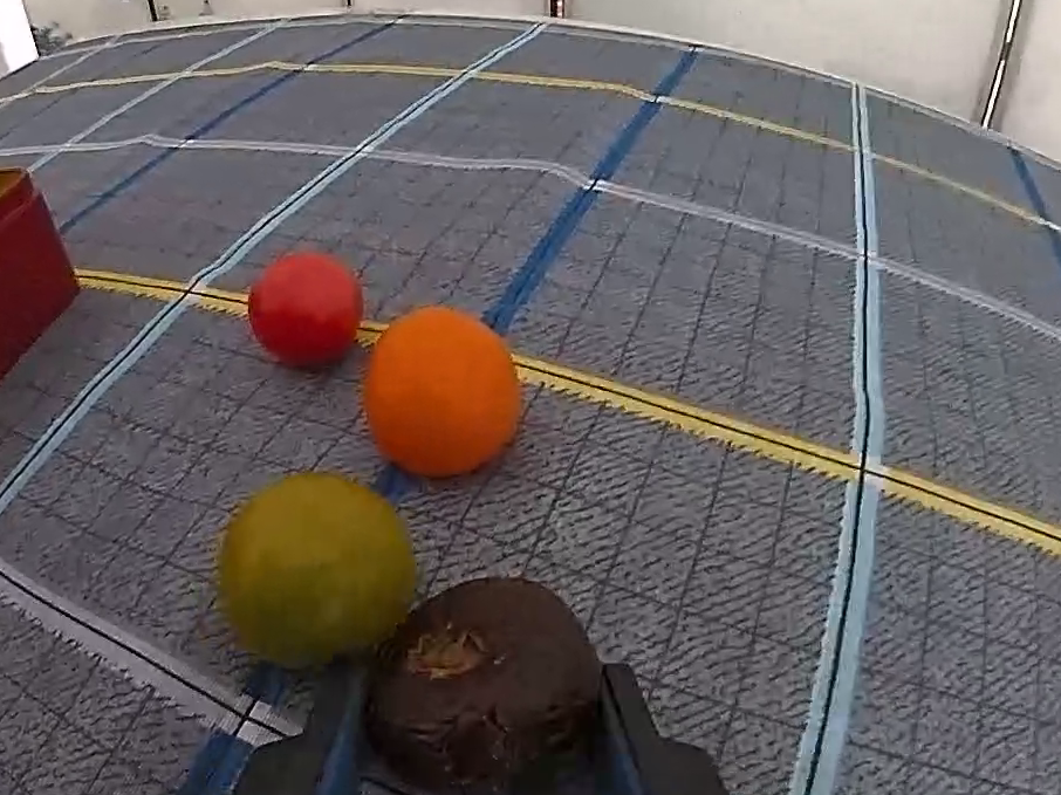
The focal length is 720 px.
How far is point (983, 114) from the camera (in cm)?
53.3
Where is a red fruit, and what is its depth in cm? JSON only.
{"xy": [303, 305], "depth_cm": 17.4}
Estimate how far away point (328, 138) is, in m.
0.291
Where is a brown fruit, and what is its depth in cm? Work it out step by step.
Position in the image: (485, 685)
Edges: (370, 739), (582, 629)
Span in pixels = √((582 - 370)² + (739 - 629)²) = 239 px
Actual span ≈ 3.8 cm
Depth = focal length × actual span / span in pixels = 720 × 3.8 / 239 = 11.4 cm
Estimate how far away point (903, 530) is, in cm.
14.9
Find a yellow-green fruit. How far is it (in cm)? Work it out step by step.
Position in the image: (316, 574)
Edges: (219, 591), (409, 543)
Span in pixels = √((409 - 219)² + (591 - 543)²) = 196 px
Actual span ≈ 3.4 cm
Depth = focal length × actual span / span in pixels = 720 × 3.4 / 196 = 12.5 cm
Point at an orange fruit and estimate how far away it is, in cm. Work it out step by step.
Position in the image: (439, 378)
Edges: (420, 310), (461, 473)
Span in pixels = √((461 - 420)² + (473 - 310)²) = 168 px
Actual span ≈ 3.7 cm
Depth = focal length × actual span / span in pixels = 720 × 3.7 / 168 = 15.9 cm
